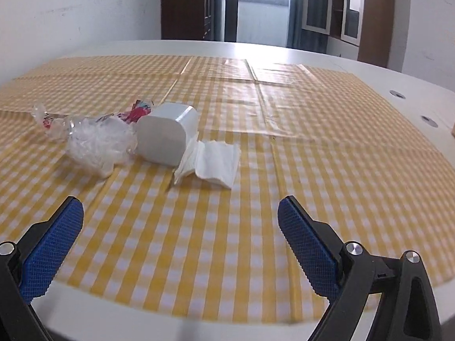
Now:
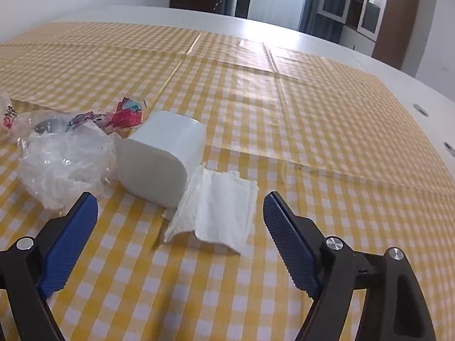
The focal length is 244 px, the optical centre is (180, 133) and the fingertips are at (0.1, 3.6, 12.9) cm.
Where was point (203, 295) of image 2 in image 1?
[206, 215]
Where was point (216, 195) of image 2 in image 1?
[208, 151]
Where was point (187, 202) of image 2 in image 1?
[188, 156]
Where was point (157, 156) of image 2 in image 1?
[165, 125]
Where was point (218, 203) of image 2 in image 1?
[210, 156]
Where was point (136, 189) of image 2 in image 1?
[151, 158]
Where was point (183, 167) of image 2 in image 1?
[184, 131]
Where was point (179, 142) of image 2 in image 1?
[181, 117]
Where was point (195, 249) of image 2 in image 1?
[197, 188]
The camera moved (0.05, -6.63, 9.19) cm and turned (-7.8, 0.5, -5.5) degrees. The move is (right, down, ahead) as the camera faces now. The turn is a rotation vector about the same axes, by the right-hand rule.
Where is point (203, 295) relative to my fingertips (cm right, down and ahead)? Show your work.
Same point in image 1: (206, 215)
Lens distortion: too large to triangulate
Depth by eye ~ 14.7 cm
Right of the camera ~ 1.7 cm
Down from the camera ~ 11.7 cm
From the fingertips = (right, down, depth) - fingertips = (1.7, 11.7, 14.7) - (0.1, 3.6, 12.9) = (1.6, 8.1, 1.8) cm
If I closed now, would that point be between the fingertips? no
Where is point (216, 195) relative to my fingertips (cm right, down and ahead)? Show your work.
Same point in image 1: (208, 151)
Lens distortion: small
With the camera's turn undone = (208, 151) rotated by (7.8, -0.5, 5.5) degrees = (206, 120)
Disparity in y = 120 - 195 = -75 px
Pixels from centre = 120 - 133 = -13 px
Depth = (focal length * move down - pixels from centre * move ahead) / disparity = (244 * (-6.63) - (-13) * 9.19) / (-75) = (-1617.72 - (-119.47)) / (-75) = -1498.25 / (-75) = 20.0 cm
Right of the camera ~ 3.0 cm
Down from the camera ~ 5.3 cm
From the fingertips = (right, down, depth) - fingertips = (3.0, 5.3, 20.0) - (0.1, 3.6, 12.9) = (2.9, 1.7, 7.1) cm
If I closed now, would that point be between the fingertips? no
